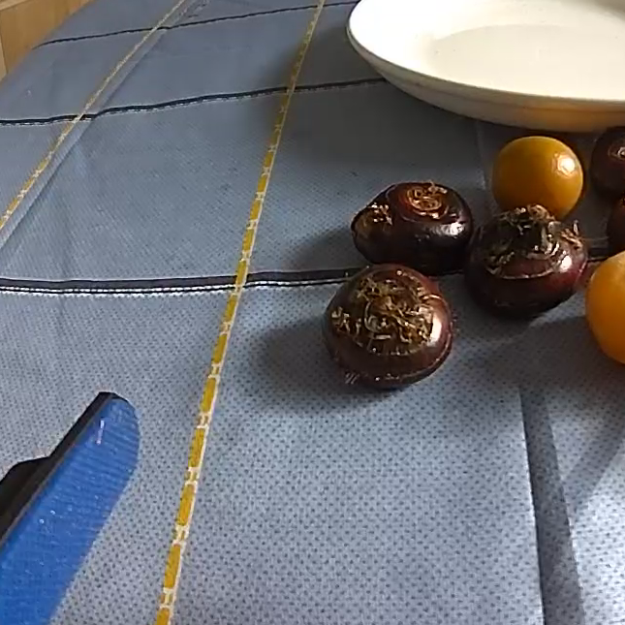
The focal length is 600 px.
Of the white plate located at 526,43 and the blue checked cloth located at 440,620, the one sitting further away is the white plate.
The dark fruit located at 387,323 is roughly 4.1 centimeters across.
